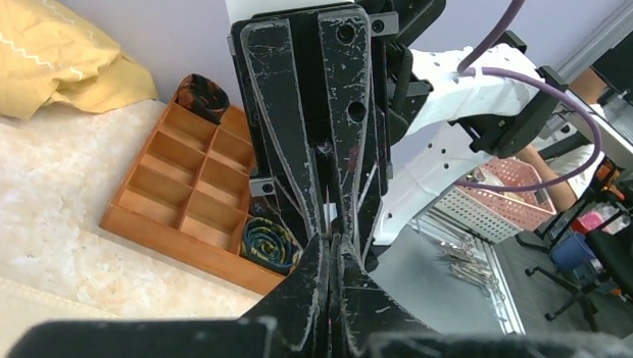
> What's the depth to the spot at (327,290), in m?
Roughly 0.099 metres.
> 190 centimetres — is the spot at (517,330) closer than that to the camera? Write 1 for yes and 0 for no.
1
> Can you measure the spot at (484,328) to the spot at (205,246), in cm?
Approximately 62.0 centimetres.
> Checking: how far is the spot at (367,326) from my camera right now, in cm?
That's 7.5 centimetres.
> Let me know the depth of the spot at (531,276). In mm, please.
3011 millimetres.
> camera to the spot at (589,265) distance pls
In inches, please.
Depth: 126.5 inches.
